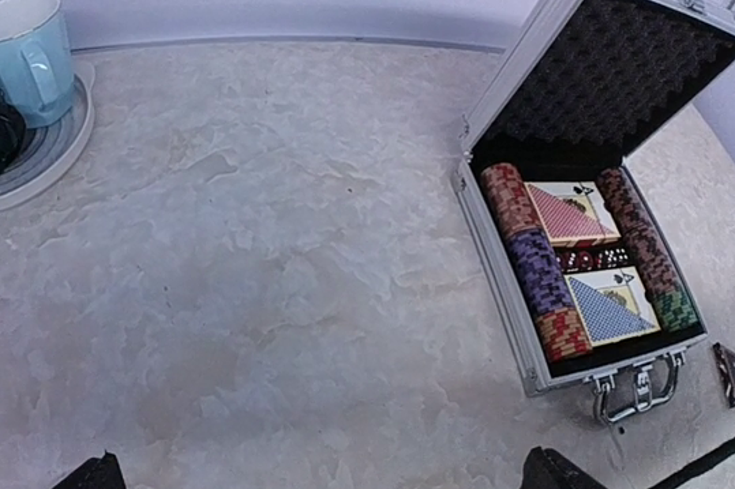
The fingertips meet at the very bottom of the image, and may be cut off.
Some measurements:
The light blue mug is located 14.5 inches from the end effector's fingertips.
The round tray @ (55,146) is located 15.6 inches from the end effector's fingertips.
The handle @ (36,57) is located 14.2 inches from the end effector's fingertips.
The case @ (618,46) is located 14.2 inches from the end effector's fingertips.
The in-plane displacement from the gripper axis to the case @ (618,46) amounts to 8.9 inches right and 3.8 inches up.
